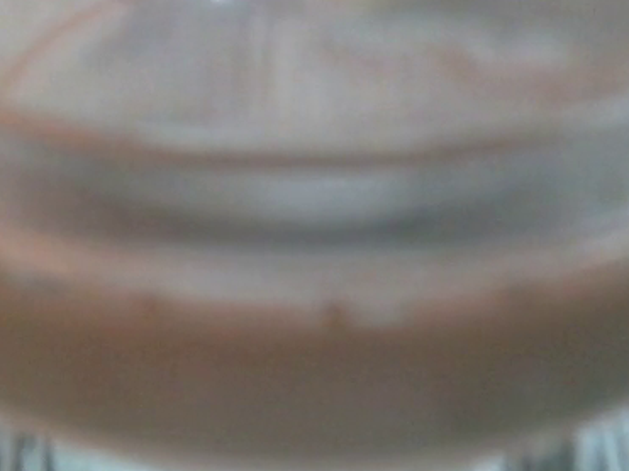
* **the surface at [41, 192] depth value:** 0.258 m.
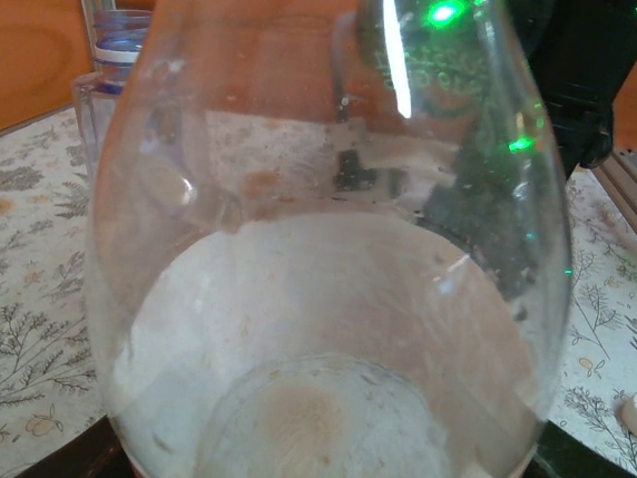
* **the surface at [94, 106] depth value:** 0.179 m.
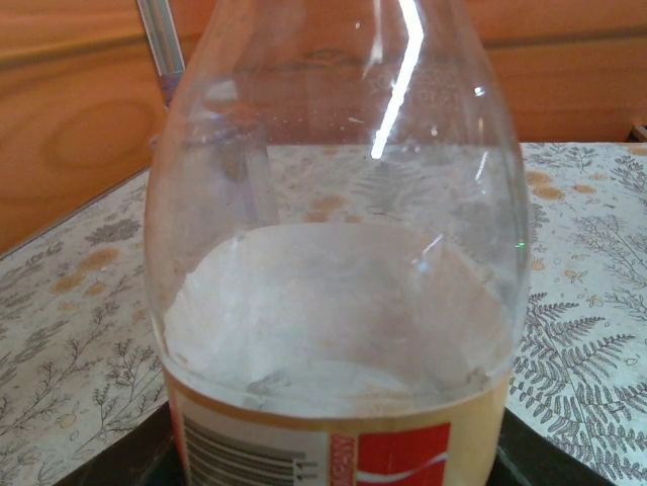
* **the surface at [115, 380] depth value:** 0.267 m.
